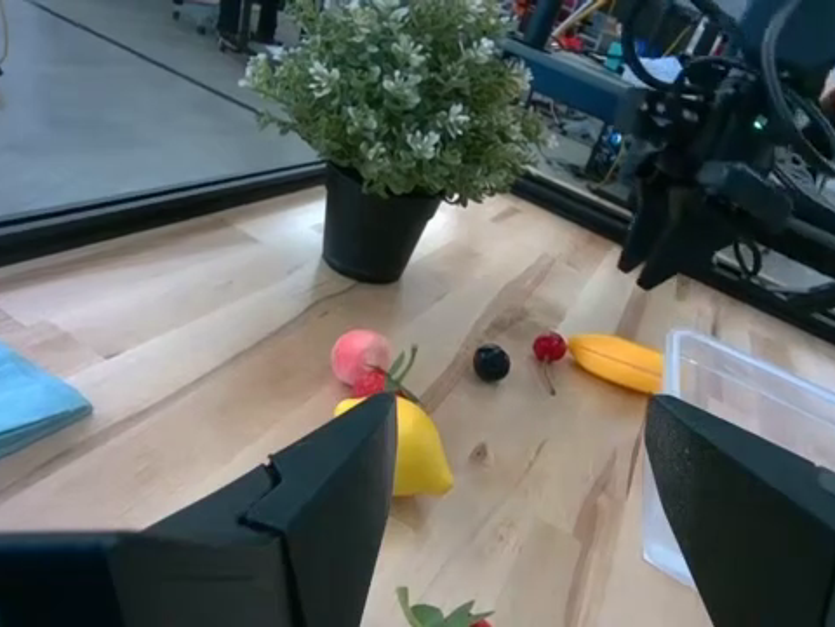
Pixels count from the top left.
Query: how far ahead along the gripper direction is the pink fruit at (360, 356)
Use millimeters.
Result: Around 212 millimeters
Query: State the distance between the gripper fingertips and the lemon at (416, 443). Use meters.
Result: Around 0.167 meters
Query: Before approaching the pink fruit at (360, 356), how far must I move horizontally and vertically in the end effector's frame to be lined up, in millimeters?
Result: 78 millimeters to the left, 80 millimeters down
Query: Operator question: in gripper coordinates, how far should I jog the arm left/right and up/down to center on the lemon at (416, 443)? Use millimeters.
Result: 37 millimeters to the left, 91 millimeters down
